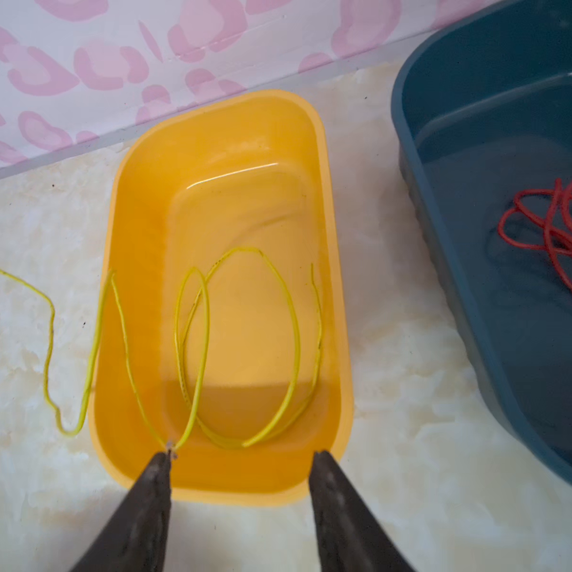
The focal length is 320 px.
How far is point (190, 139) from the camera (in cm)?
26.0
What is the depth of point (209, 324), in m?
0.261
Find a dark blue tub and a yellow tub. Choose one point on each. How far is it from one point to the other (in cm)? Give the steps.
Dark blue tub: at (427, 208), depth ≈ 16.8 cm
Yellow tub: at (219, 485), depth ≈ 17.7 cm
Offset across the image ≈ 17.9 cm
Depth offset = 17.7 − 16.8 = 0.9 cm
Distance = √(offset across the image² + depth offset²) = √(17.9² + 0.9²) = 17.9 cm
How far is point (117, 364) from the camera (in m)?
0.227
